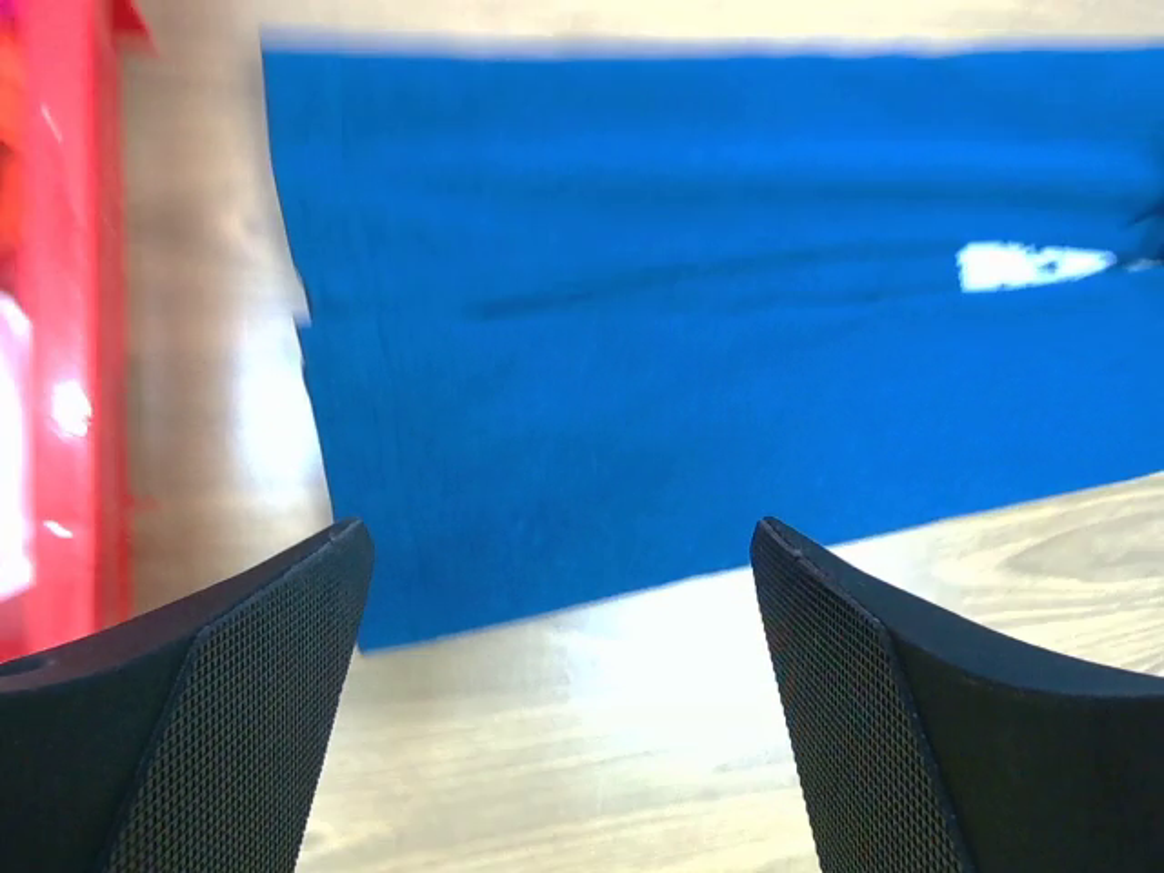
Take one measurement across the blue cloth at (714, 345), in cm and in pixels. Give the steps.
Actual size ≈ 20.5 cm
Endpoints: (714, 59), (714, 570)
Size in pixels = 570 - 59 = 511 px
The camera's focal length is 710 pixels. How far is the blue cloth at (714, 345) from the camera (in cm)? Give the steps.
Distance = focal length × actual size / size in pixels = 710 × 20.5 / 511 = 28.5 cm
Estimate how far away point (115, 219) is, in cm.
21.6
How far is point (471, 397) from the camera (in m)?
0.257
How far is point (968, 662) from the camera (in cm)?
7.4
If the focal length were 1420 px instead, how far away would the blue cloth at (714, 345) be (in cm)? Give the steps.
Distance = focal length × actual size / size in pixels = 1420 × 20.5 / 511 = 57.0 cm
